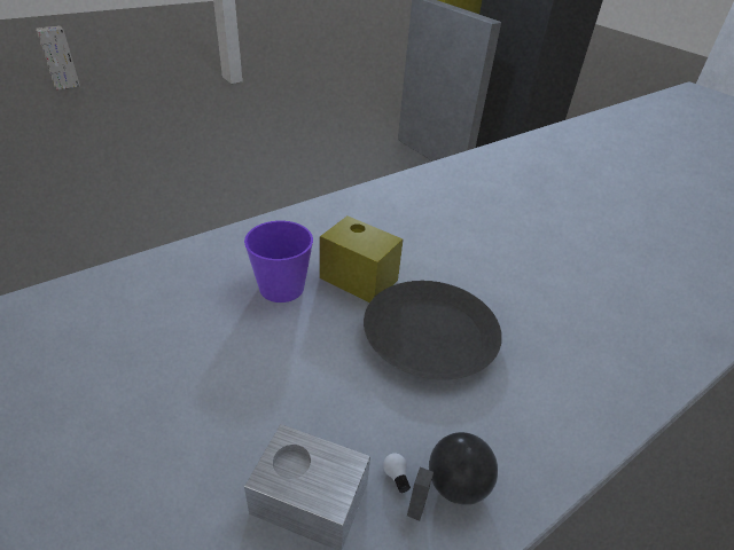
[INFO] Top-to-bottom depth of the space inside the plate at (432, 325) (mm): 16
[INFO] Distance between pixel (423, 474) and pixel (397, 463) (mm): 53
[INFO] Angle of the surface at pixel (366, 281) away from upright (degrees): 0
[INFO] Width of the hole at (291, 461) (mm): 34
